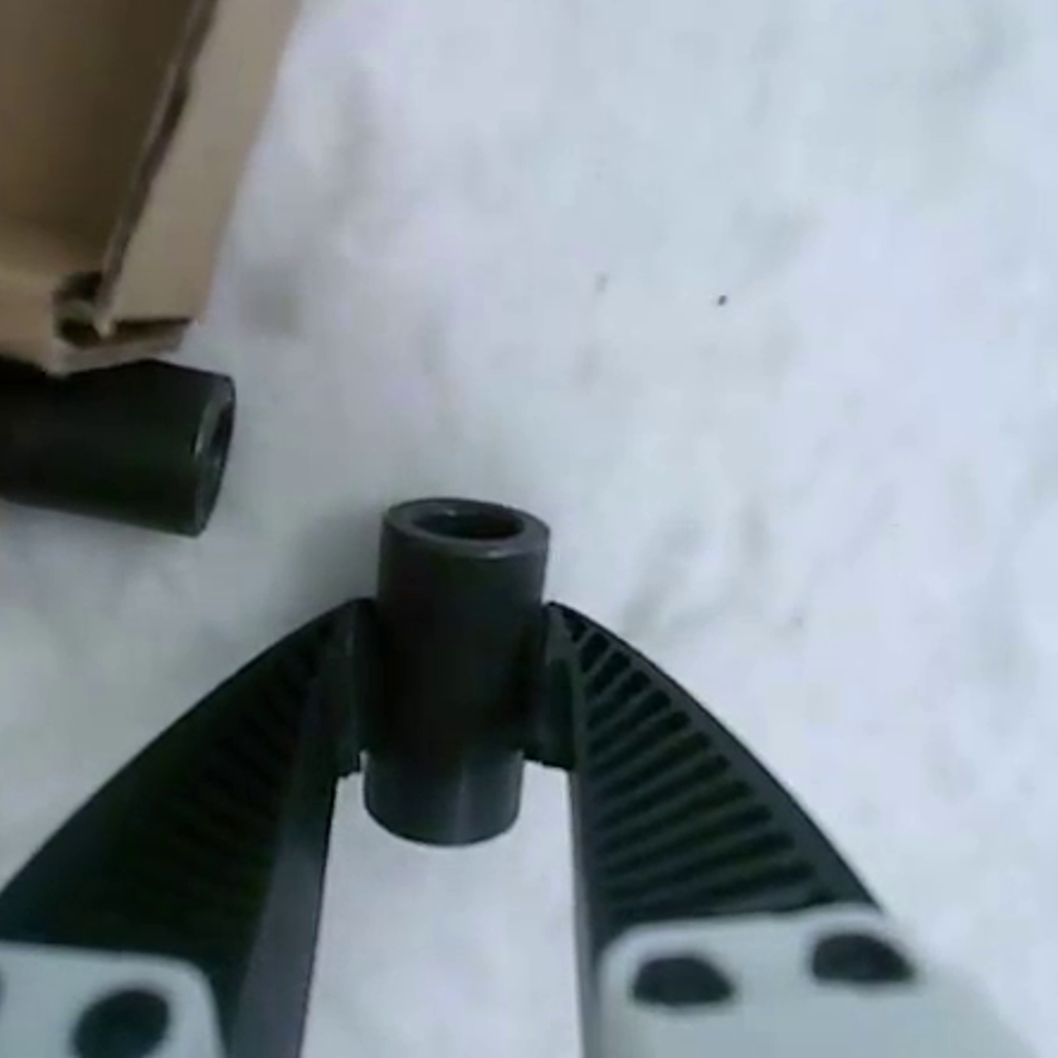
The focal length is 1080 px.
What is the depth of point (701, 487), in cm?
13.0
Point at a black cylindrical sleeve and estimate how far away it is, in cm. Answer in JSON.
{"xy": [461, 568], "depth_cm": 11.1}
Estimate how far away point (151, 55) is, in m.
0.118
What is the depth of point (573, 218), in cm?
12.4
